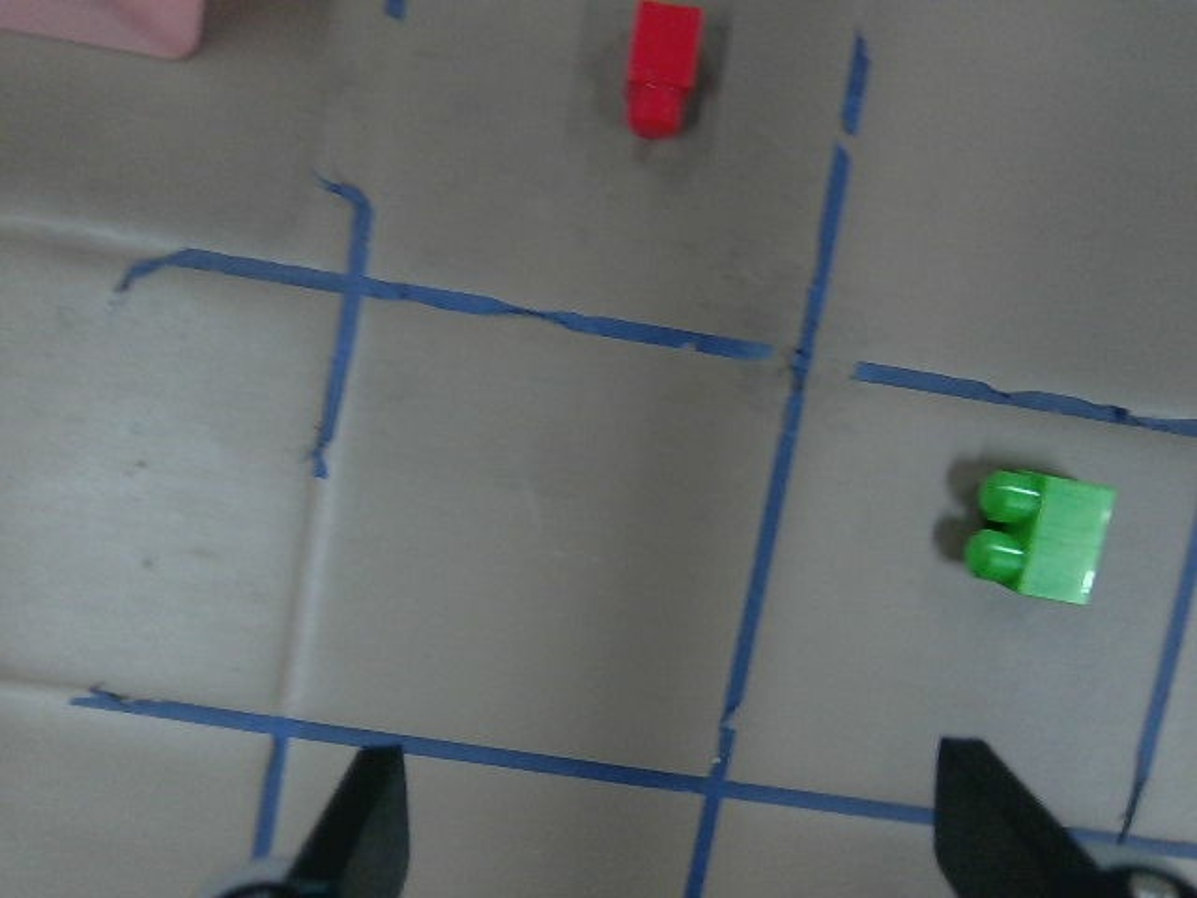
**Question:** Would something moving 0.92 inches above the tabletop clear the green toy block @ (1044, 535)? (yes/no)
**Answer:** no

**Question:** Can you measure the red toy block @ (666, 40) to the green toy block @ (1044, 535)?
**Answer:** Around 12.2 inches, point to point.

